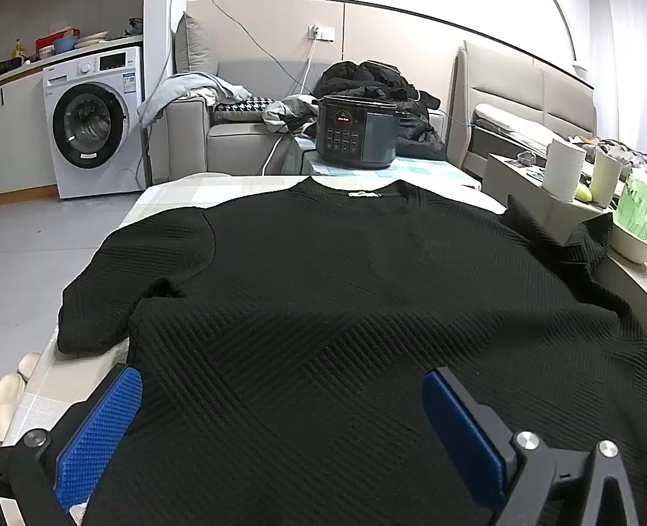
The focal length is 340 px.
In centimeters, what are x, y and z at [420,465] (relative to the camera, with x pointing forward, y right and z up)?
(23.1, 8.4, -16.1)

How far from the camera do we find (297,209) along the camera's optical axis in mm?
594

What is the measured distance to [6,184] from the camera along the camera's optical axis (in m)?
1.80

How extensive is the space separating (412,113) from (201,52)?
1.39 m

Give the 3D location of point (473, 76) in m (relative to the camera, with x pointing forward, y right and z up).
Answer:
(2.649, 1.484, 1.763)

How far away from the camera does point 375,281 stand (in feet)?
1.42

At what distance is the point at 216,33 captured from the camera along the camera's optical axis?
2.17m

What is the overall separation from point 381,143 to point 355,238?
0.70m

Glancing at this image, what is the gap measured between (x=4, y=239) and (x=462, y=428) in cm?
252.4

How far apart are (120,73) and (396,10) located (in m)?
2.37

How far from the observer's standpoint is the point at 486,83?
268.3 cm

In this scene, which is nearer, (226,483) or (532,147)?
(226,483)

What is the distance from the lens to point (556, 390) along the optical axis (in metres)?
0.29

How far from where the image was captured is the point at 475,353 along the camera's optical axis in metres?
0.34

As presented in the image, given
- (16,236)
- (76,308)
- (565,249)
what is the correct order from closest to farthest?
(76,308)
(565,249)
(16,236)

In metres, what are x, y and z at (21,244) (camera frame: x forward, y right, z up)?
(1.441, -1.823, 0.134)

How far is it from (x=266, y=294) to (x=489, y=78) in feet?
11.16

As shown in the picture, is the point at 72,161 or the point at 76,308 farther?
the point at 72,161

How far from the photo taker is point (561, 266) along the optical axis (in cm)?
52.3

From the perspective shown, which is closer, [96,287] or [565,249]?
[96,287]

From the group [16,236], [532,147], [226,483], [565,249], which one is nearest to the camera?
[226,483]

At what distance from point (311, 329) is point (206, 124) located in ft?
5.35

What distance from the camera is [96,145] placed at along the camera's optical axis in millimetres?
1716
